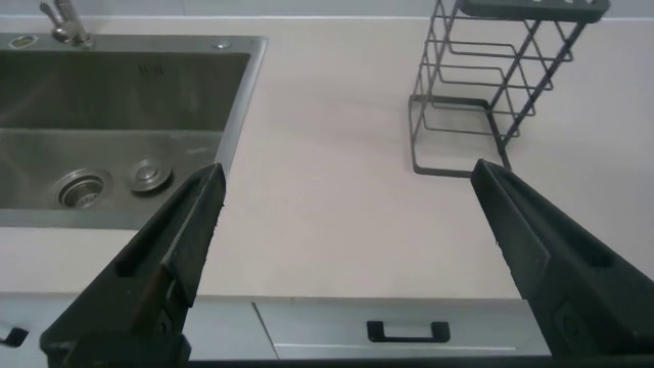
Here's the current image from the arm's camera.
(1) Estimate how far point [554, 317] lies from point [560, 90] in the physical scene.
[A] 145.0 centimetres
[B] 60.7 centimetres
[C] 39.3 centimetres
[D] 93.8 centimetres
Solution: [B]
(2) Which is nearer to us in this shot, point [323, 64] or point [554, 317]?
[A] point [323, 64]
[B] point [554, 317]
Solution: [B]
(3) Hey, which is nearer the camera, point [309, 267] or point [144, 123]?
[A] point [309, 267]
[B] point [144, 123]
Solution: [A]
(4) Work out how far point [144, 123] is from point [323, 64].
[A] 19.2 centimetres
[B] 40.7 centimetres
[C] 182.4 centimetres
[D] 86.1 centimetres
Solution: [B]
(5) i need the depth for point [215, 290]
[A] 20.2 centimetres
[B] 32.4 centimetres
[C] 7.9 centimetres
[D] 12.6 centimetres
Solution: [B]
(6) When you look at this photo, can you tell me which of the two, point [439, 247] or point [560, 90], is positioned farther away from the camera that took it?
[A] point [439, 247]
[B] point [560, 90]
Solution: [B]
